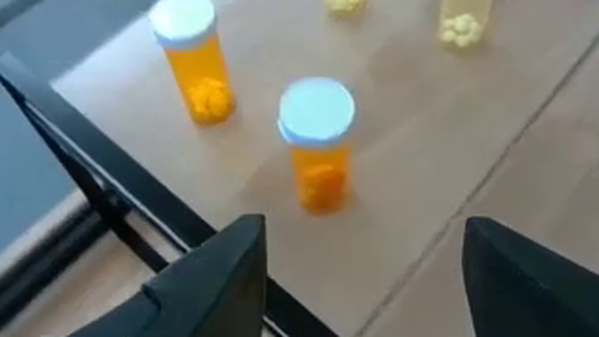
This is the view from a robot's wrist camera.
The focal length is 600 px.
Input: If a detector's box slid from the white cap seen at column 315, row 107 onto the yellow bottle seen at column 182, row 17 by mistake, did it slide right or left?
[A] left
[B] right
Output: A
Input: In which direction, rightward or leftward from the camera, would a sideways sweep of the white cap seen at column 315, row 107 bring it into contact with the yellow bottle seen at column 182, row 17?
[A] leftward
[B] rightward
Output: A
